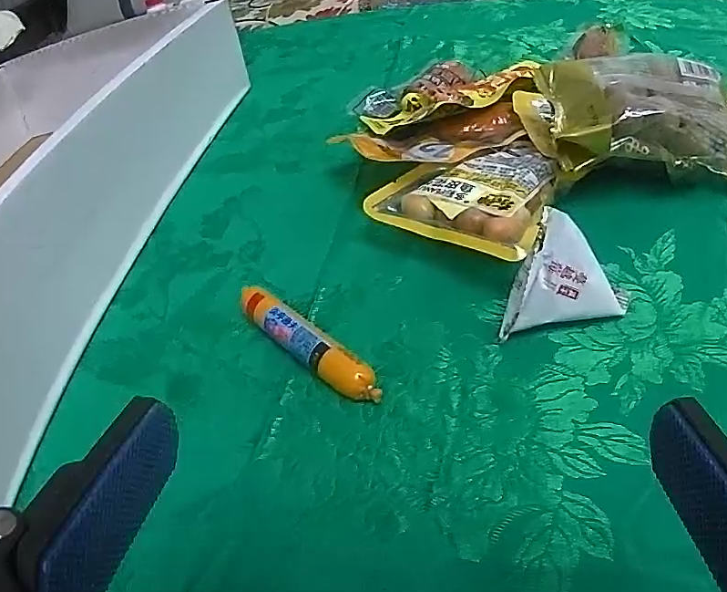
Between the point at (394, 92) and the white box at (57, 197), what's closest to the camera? The white box at (57, 197).
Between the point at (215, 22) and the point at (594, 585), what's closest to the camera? The point at (594, 585).
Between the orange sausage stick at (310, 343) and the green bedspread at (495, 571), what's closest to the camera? The green bedspread.
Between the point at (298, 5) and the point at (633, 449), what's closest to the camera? The point at (633, 449).
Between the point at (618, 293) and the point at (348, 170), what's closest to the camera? The point at (618, 293).
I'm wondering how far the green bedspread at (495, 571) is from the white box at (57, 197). 272 mm.
